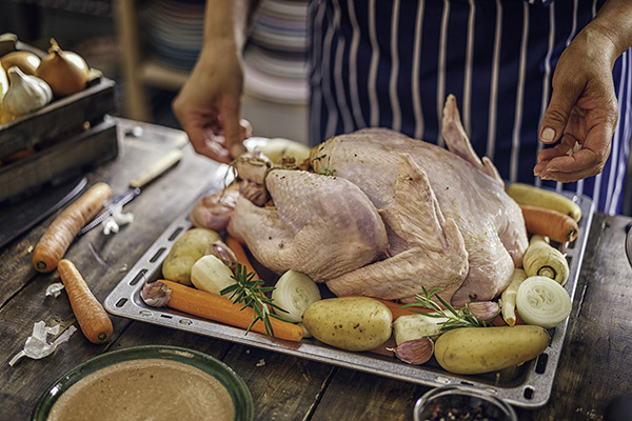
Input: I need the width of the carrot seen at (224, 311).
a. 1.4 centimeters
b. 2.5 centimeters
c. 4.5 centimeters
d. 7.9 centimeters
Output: b
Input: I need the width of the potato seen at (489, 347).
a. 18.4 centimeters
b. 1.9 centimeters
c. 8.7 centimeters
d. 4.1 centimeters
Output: d
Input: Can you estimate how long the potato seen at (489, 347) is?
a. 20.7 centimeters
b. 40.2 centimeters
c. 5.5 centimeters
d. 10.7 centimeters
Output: d
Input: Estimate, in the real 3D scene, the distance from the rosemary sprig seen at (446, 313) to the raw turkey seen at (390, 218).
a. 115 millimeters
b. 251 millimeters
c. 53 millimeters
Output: a
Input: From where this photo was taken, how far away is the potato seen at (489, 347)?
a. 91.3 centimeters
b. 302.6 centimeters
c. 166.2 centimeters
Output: a
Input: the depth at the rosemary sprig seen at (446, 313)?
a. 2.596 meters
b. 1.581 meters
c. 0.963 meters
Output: c
